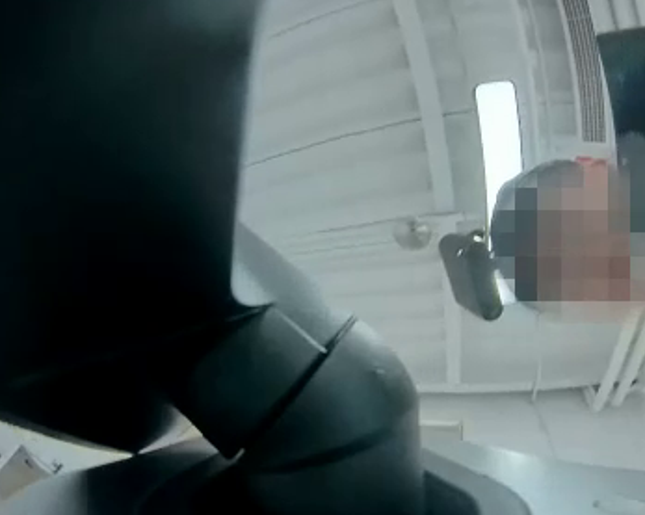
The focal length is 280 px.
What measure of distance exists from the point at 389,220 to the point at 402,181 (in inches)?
9.70

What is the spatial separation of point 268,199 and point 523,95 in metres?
1.560

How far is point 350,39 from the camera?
1.300 meters

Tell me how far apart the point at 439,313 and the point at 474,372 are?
642mm

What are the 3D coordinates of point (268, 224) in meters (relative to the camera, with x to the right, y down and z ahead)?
(-0.375, -0.237, 1.942)

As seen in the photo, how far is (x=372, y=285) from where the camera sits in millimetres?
1916

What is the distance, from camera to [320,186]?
1.711m

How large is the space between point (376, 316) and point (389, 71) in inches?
62.26

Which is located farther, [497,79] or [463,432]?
[463,432]

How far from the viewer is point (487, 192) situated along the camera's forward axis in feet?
3.854

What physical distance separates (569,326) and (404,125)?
1736 mm

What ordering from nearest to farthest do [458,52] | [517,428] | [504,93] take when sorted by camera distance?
[504,93] → [458,52] → [517,428]

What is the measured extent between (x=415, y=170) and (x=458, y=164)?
0.232 meters

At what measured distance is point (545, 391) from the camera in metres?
1.783

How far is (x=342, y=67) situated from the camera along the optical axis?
137.8 centimetres

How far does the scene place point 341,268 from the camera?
1.932 metres

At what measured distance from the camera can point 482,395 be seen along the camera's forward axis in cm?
198.5

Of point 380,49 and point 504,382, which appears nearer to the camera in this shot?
point 380,49

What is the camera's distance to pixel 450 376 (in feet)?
6.190

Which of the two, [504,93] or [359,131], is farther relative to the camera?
[359,131]

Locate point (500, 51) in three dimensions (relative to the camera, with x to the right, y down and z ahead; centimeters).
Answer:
(85.5, -102.7, 108.2)

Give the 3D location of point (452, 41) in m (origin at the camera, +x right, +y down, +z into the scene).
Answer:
(0.633, -1.083, 1.152)

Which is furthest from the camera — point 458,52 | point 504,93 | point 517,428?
point 517,428
